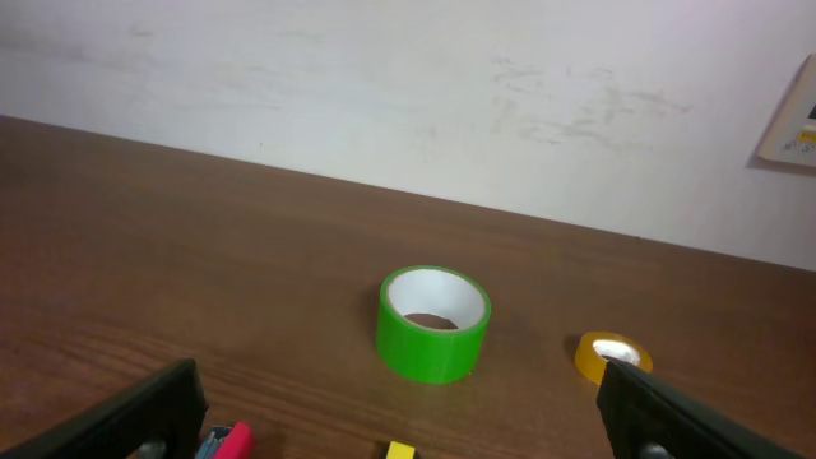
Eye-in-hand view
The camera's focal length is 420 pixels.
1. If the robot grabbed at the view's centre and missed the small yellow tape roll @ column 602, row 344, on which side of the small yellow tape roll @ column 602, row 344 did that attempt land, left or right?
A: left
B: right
A: left
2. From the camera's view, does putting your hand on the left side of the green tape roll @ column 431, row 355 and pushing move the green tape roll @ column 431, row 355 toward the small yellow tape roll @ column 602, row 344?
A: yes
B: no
A: yes
